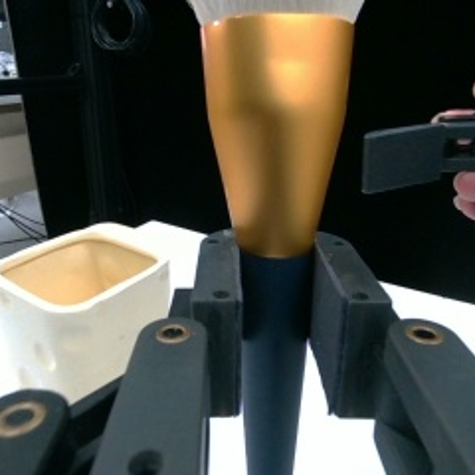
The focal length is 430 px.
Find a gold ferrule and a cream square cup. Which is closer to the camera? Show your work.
Gold ferrule: pixel (276, 54), depth ≈ 7.1 cm
Cream square cup: pixel (78, 287), depth ≈ 29.7 cm
Compare the depths: 7.1 < 29.7
Closer: gold ferrule
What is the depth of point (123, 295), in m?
0.23
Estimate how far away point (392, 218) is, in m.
0.96
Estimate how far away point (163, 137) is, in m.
1.28
